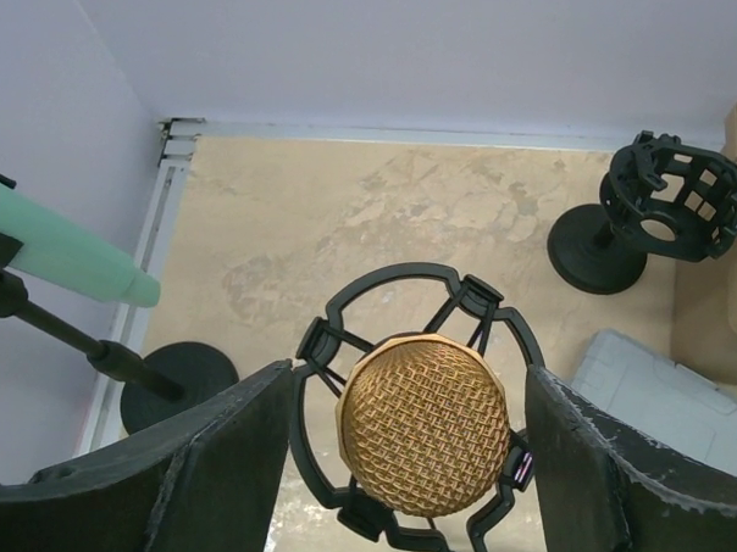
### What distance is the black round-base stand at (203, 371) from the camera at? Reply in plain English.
50.4 cm, roughly.

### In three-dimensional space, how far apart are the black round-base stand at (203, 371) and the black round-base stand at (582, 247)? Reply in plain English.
Roughly 41.1 cm in a straight line.

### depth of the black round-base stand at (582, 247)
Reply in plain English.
57.4 cm from the camera.

